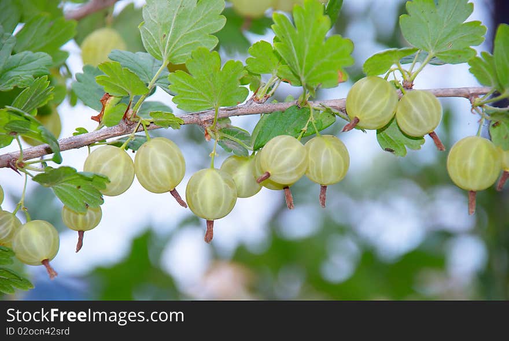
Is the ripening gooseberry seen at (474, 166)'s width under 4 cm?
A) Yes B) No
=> A)
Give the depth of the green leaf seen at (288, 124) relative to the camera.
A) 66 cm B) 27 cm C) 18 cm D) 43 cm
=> B)
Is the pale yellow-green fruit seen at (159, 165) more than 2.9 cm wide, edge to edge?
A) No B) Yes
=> A)
